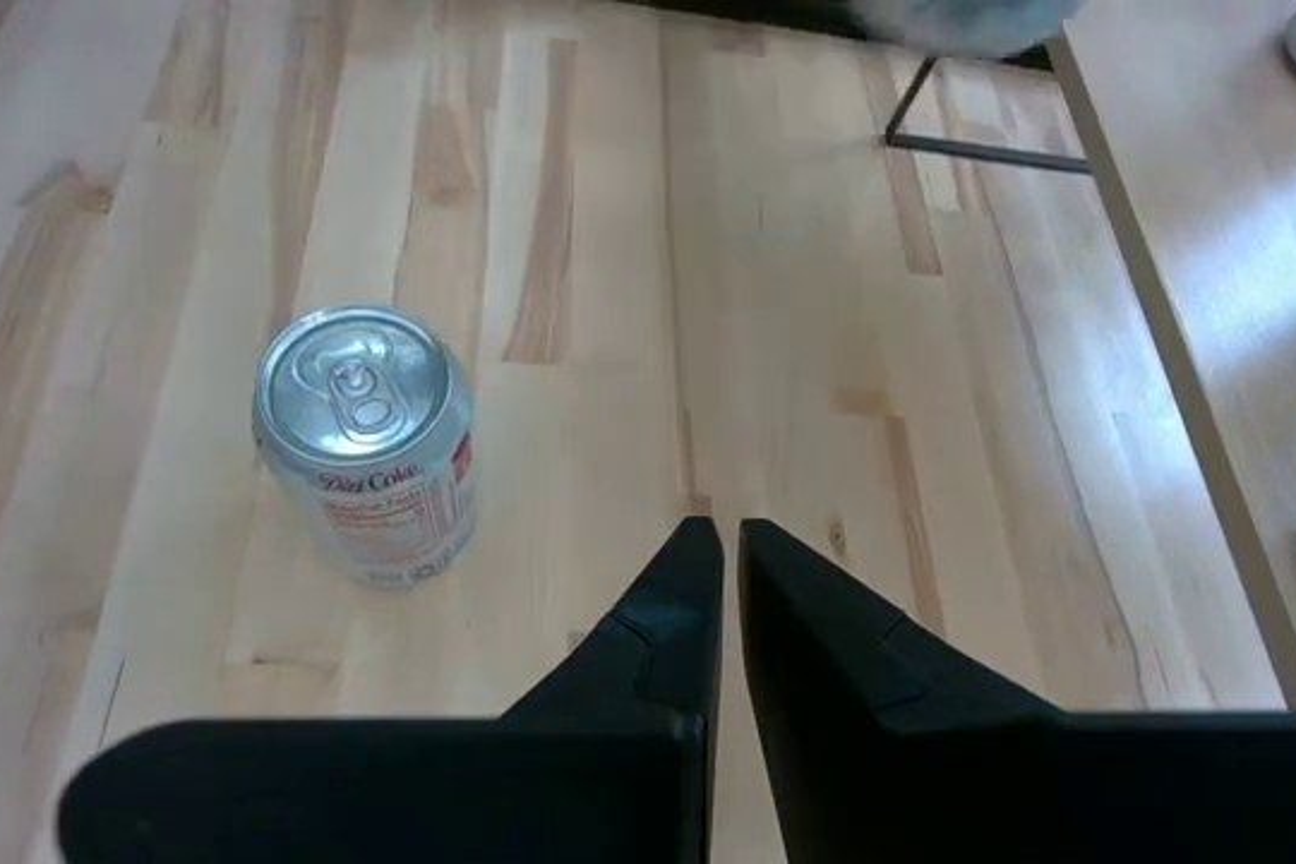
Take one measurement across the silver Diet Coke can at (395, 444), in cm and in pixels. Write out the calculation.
Actual size ≈ 5.7 cm
Edge pixels: (263, 448), (469, 442)
Size in pixels = sqrt((469 - 263)^2 + (448 - 442)^2) = 206 px
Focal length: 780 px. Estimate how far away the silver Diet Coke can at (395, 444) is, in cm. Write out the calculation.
Distance from the camera = focal length * actual size / size in pixels = 780 * 5.7 / 206 = 21.6 cm
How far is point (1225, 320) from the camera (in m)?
0.280
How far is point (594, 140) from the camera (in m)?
0.451
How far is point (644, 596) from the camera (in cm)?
7.8
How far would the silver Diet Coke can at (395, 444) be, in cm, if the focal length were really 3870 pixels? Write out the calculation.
Distance from the camera = focal length * actual size / size in pixels = 3870 * 5.7 / 206 = 107.1 cm
